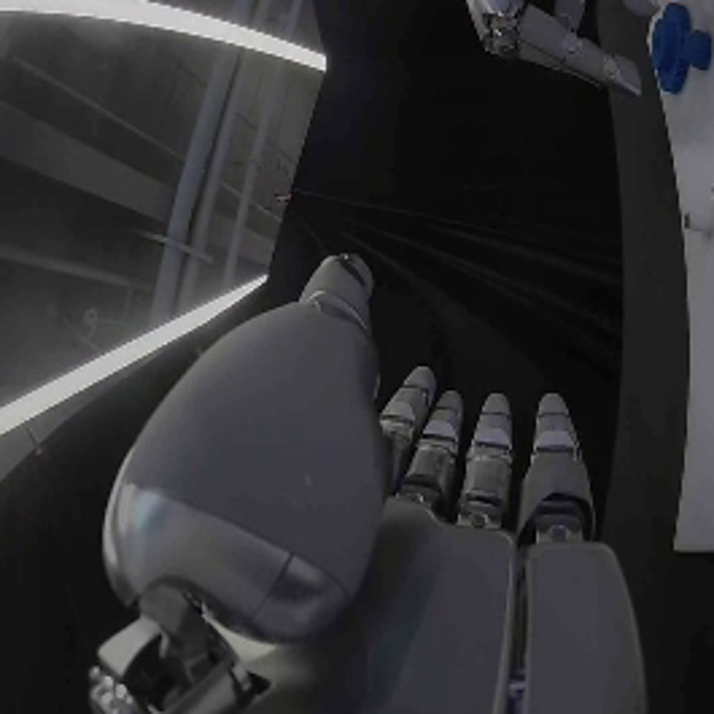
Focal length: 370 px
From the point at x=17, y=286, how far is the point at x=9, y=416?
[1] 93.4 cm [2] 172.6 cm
[1] 93.4 cm
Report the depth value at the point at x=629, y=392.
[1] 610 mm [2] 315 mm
[2] 315 mm
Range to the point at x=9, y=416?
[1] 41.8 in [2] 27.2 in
[1] 41.8 in
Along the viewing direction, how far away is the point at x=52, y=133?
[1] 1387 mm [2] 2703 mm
[1] 1387 mm
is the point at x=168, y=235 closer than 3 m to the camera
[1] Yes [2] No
[1] Yes
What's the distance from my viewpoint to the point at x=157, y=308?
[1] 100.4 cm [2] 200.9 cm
[2] 200.9 cm
